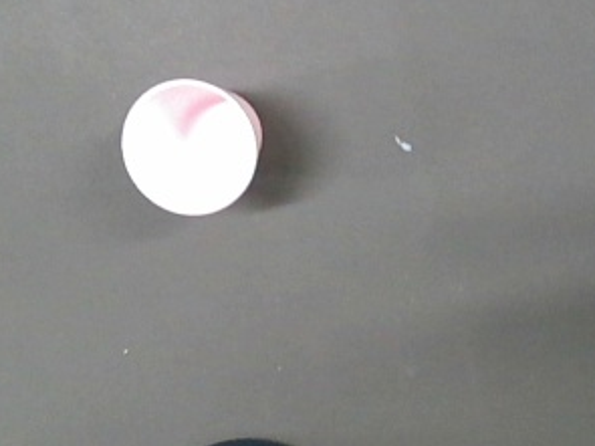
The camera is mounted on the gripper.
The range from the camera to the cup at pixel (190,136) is 46.2 cm.
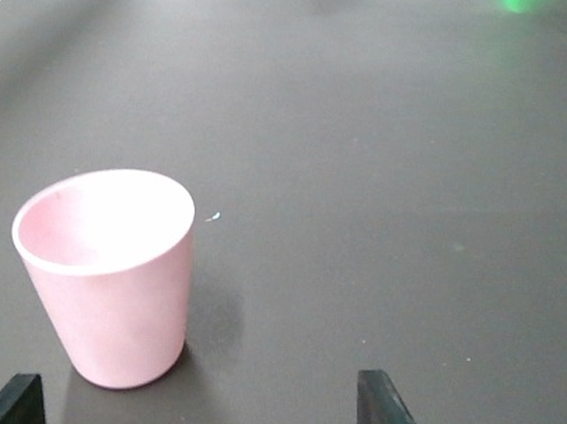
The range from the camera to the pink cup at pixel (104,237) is 27.1 cm.
